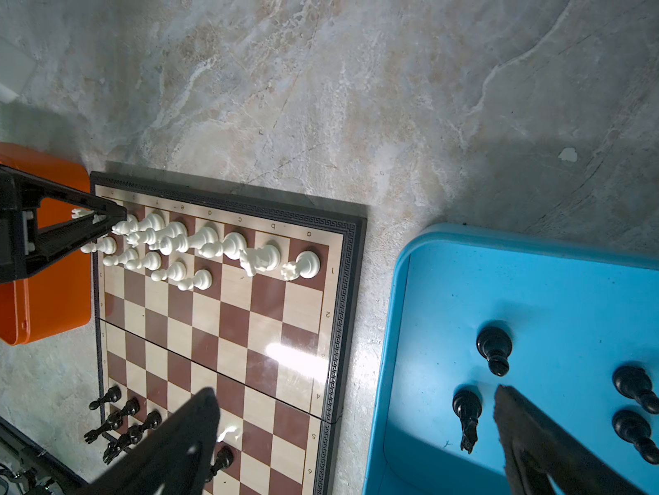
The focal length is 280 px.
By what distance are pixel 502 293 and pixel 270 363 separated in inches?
7.01

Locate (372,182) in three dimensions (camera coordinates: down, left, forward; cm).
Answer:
(-4.2, -3.1, 19.1)

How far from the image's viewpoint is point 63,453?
0.446 m

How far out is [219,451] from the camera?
266 millimetres

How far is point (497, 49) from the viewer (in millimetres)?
148

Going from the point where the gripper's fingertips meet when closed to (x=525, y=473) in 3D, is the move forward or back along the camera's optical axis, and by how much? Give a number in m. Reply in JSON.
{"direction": "back", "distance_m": 0.019}

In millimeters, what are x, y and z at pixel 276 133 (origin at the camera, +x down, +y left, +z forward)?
(-82, 39, 219)

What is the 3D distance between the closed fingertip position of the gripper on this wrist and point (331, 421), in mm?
140

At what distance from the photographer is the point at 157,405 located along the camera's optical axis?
0.304m

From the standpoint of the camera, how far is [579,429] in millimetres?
153

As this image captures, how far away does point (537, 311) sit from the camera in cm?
15.5

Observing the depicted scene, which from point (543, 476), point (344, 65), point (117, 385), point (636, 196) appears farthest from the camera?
point (117, 385)

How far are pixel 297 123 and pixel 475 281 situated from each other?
0.531 ft

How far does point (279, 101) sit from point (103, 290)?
267 millimetres

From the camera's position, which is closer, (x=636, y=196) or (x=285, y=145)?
(x=636, y=196)

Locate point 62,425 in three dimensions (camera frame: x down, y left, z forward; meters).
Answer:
(0.236, 0.376, 0.436)

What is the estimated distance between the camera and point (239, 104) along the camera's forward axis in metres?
0.230

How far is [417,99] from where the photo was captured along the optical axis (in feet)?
0.560

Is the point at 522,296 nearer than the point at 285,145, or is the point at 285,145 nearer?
the point at 522,296

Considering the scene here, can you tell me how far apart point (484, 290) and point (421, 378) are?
0.073 metres

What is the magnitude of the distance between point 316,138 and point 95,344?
1.220 feet

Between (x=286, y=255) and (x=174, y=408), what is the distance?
203 millimetres

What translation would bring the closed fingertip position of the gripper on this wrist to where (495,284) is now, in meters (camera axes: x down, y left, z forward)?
(-0.028, -0.094, 0.068)

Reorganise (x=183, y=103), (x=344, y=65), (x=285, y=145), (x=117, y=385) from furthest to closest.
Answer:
1. (x=117, y=385)
2. (x=183, y=103)
3. (x=285, y=145)
4. (x=344, y=65)

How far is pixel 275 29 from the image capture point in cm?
20.8

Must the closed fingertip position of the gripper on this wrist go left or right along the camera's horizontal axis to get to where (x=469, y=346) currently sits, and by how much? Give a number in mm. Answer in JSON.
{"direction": "right", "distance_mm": 84}

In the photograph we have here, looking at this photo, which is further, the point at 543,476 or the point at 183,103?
the point at 183,103
